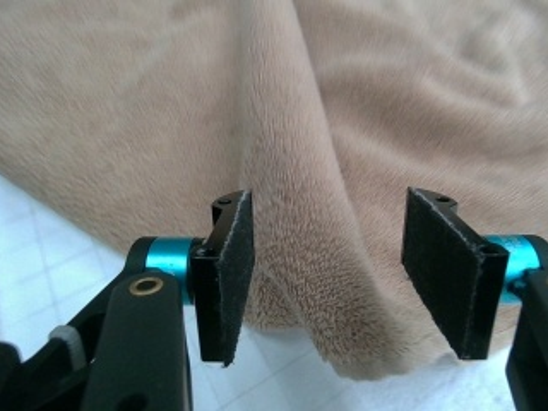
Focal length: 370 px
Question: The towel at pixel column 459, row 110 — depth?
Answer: 9.2 in

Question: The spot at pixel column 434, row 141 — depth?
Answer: 8.7 in

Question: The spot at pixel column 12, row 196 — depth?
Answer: 8.2 in

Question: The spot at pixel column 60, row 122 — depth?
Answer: 8.8 in

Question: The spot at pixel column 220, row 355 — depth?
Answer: 3.0 in

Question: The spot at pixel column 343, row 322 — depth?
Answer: 4.4 in

